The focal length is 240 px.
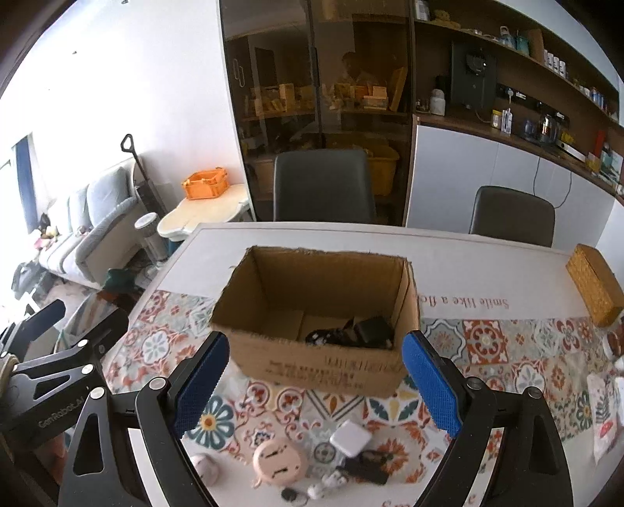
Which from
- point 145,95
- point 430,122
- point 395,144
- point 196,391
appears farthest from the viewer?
point 145,95

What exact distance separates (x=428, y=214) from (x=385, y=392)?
94.8 cm

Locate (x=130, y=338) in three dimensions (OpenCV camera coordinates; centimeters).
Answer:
(-41.8, 15.7, 40.8)

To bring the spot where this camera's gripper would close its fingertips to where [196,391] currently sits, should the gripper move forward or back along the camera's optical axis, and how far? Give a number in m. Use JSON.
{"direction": "back", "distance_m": 0.056}

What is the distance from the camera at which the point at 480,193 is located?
540 mm

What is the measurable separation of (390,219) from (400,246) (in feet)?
2.650

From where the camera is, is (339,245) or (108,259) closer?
(339,245)

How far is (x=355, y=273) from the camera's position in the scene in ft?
1.124

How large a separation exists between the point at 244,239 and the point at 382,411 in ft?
1.745

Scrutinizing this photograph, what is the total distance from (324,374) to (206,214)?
1.304 metres

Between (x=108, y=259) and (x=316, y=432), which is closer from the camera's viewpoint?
(x=316, y=432)

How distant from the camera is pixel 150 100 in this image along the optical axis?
1160 mm

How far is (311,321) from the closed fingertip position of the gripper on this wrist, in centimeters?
29.6

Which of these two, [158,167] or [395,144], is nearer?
[395,144]

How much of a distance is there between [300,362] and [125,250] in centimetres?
206.3

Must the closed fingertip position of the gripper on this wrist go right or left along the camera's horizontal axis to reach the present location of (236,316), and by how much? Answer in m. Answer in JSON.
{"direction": "left", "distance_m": 0.111}

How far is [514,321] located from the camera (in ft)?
1.204

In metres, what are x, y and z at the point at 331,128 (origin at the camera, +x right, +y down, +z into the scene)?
(0.073, -0.656, 0.993)

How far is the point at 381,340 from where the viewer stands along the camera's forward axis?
1.142 ft

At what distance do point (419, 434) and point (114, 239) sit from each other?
2131mm

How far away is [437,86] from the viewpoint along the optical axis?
0.879 metres

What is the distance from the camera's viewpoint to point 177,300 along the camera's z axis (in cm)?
48.8

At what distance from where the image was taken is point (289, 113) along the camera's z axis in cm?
96.2

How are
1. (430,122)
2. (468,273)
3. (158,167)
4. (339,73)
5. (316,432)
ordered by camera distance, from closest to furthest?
1. (316,432)
2. (468,273)
3. (430,122)
4. (339,73)
5. (158,167)

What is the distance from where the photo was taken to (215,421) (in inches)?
11.60

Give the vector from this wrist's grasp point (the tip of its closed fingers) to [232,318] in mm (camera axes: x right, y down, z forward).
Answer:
(-113, 31, 178)

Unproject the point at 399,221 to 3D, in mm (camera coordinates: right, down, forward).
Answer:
(453, -255, 1225)
